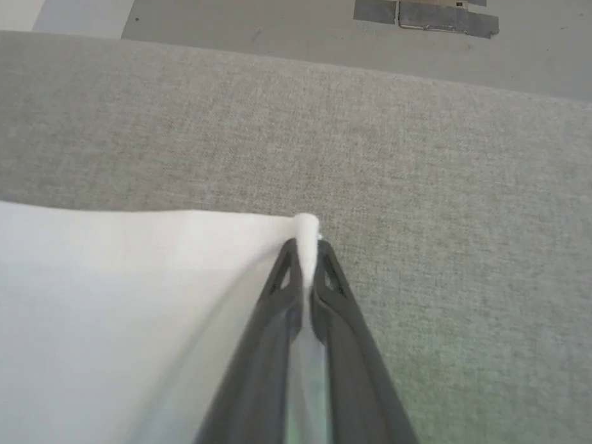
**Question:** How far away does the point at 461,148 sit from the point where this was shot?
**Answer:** It's 12 centimeters away.

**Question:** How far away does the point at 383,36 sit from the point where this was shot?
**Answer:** It's 54 centimeters away.

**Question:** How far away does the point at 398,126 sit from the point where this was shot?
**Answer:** It's 12 centimeters away.

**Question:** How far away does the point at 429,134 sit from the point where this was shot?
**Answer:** It's 12 centimeters away.

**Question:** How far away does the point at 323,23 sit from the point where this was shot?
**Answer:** It's 54 centimeters away.

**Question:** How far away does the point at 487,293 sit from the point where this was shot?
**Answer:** It's 10 centimeters away.

